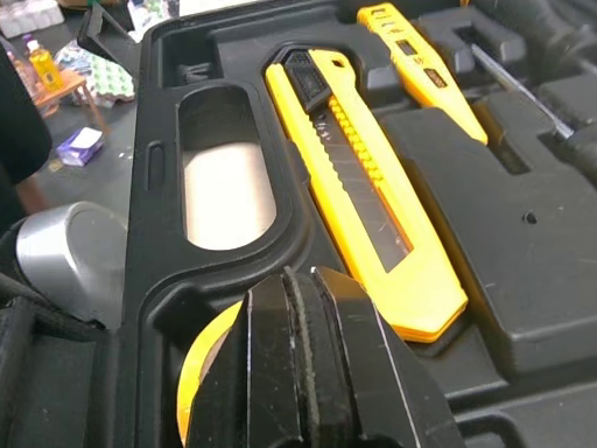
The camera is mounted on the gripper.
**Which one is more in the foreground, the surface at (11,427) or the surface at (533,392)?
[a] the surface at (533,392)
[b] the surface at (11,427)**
[b]

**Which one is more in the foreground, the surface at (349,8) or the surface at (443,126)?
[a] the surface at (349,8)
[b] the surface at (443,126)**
[b]

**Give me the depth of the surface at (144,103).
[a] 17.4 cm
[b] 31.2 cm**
[a]

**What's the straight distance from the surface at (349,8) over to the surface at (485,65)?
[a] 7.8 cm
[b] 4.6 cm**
[a]

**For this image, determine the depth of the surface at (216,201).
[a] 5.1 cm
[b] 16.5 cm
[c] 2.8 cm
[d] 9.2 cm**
[b]

